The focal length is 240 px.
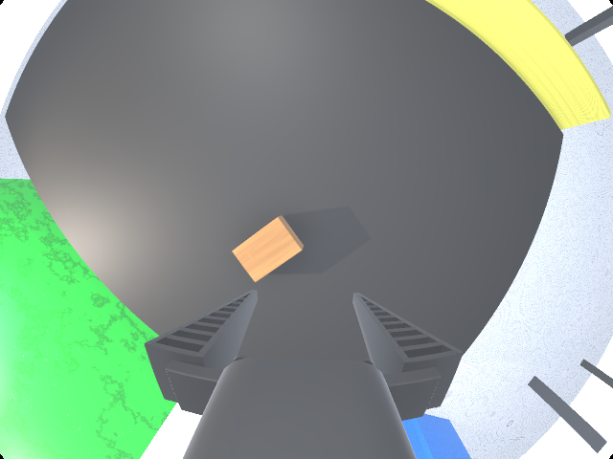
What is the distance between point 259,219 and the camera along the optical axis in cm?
27.4

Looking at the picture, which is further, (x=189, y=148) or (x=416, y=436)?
(x=416, y=436)

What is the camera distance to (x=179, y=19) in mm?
244

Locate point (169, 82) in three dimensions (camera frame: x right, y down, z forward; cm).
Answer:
(-20.1, -21.5, 25.8)

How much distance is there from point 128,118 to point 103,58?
0.20m

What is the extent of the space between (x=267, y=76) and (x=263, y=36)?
74 mm

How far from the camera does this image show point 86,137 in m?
0.27

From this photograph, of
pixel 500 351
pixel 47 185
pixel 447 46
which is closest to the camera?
pixel 447 46

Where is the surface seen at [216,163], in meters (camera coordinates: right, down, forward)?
(-0.110, -0.081, 0.269)

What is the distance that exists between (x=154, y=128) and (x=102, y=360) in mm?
554

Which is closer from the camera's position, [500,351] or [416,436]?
[416,436]

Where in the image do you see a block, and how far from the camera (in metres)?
(268,249), 0.245 metres

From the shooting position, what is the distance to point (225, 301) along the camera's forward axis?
0.29 metres

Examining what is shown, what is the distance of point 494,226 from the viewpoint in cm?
26.5

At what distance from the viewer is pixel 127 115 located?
264mm

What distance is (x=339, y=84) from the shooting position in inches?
9.99

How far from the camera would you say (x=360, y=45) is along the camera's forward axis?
0.806 feet

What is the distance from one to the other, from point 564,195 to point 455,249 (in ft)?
5.10
